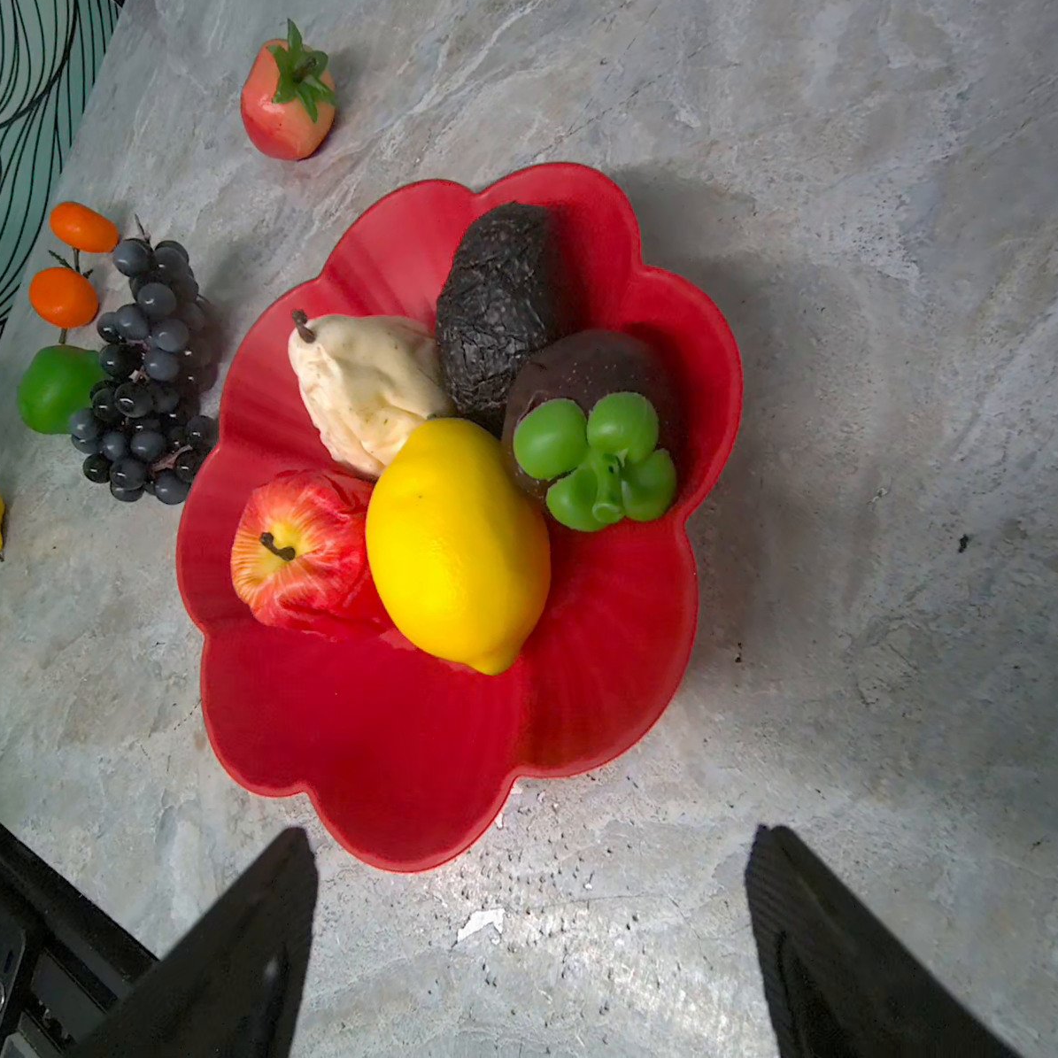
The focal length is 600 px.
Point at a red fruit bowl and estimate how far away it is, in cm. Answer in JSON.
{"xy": [389, 730], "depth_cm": 24.1}
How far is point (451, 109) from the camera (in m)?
0.354
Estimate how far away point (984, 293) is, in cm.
20.2
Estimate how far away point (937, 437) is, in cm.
19.7
